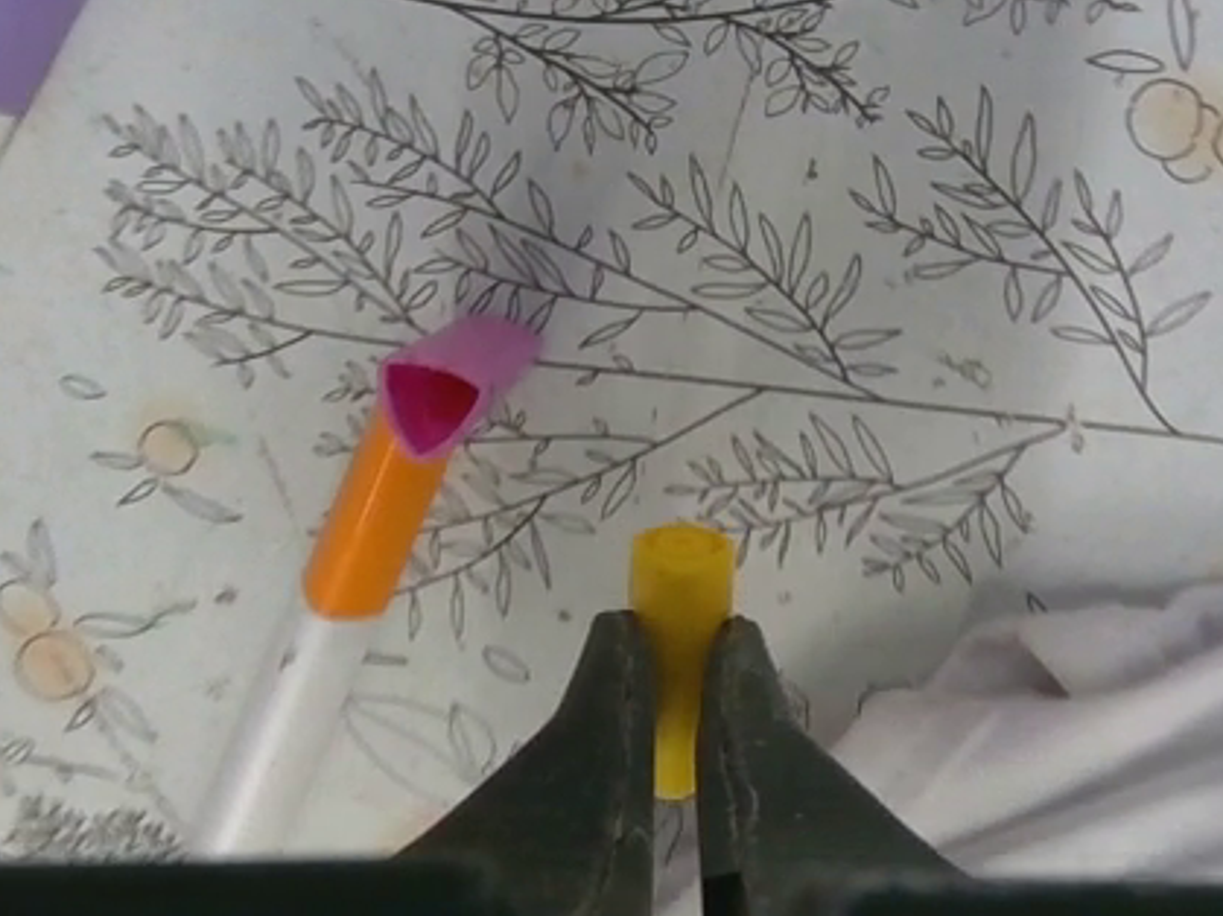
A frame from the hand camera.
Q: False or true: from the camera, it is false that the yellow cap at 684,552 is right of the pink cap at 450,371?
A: False
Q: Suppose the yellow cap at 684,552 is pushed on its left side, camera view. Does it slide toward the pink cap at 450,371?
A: No
